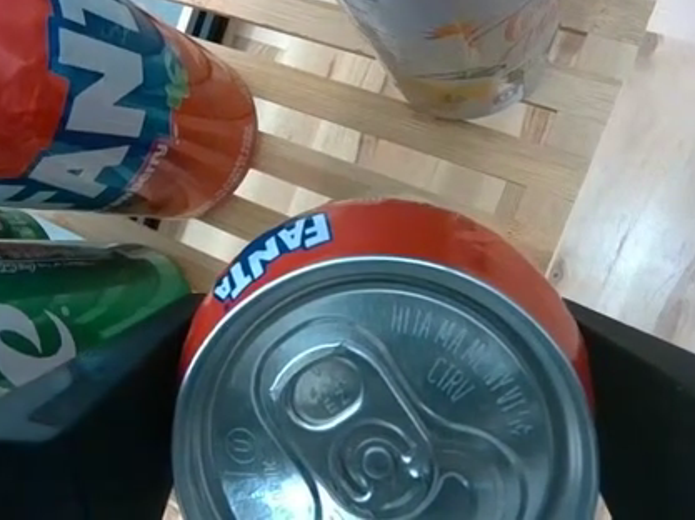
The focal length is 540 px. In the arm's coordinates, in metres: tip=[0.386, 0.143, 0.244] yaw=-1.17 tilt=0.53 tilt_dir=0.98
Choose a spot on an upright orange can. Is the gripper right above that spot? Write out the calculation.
Upright orange can: at (390, 355)
Where the gripper would land: (376, 318)
Gap right in the image ≈ 0.010 m
Gap up in the image ≈ -0.002 m
Image right, in the arm's axes = (cos(yaw), sin(yaw)) = (cos(-1.17), sin(-1.17)) = (0.390, -0.921)
Image up, in the arm's axes = (-sin(yaw), cos(yaw)) = (0.921, 0.390)
Move = gap right × image right + gap up × image up = 0.010 × (0.390, -0.921) + (-0.002) × (0.921, 0.390) = (0.002, -0.010) m
Goal = tip + move = (0.386, 0.143) + (0.002, -0.010) = (0.388, 0.133) m
Distance to move = √(0.002² + (-0.010)²) = 0.010 m
Lined up (within 0.02 m)? 0.010 < 0.02, so yes
